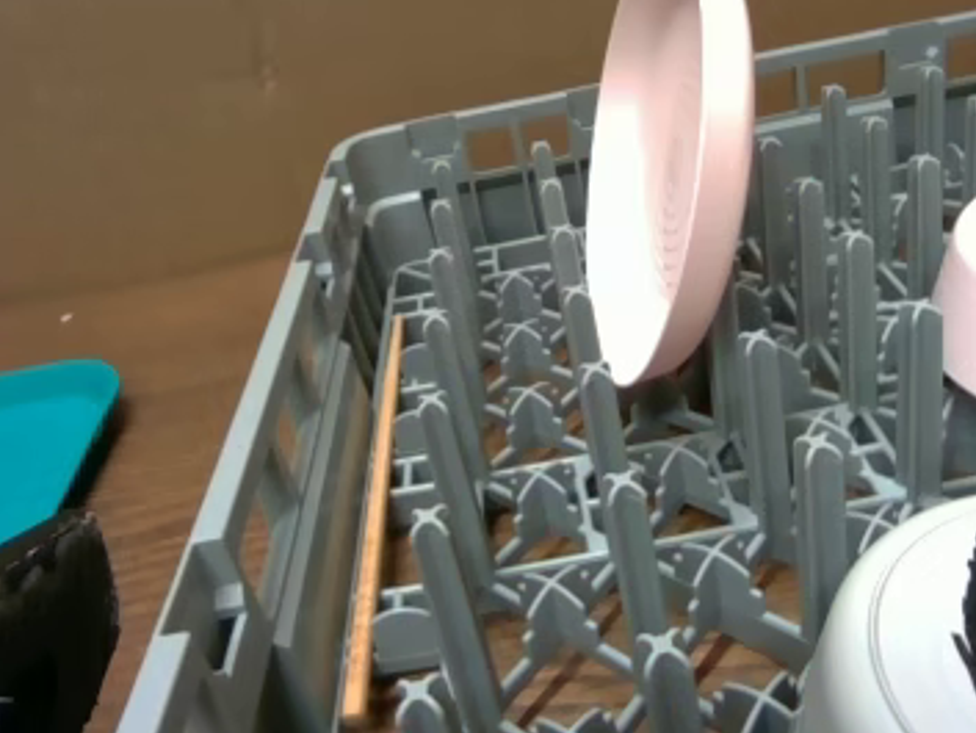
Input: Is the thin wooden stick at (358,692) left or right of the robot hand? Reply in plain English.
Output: Horizontally, the thin wooden stick at (358,692) is offset from the gripper to the left.
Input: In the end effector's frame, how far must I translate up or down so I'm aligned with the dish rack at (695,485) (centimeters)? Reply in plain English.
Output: The gripper's vertical error to the dish rack at (695,485), expressed in its own frame, is 15.4cm down.
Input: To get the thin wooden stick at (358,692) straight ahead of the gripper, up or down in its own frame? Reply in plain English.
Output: For pointing at the thin wooden stick at (358,692), the required vertical shift in the tool frame is down.
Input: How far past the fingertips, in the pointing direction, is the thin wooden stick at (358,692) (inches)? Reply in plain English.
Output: The approach-axis offset between the TCP and the thin wooden stick at (358,692) is 4.6in.
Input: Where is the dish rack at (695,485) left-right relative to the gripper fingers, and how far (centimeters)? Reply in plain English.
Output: The side offset from the fingertips to the dish rack at (695,485) works out to 5.8cm right.
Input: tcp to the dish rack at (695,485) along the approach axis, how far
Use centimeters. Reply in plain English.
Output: For the fingertips to be even with the dish rack at (695,485), the arm must advance 19.6cm.
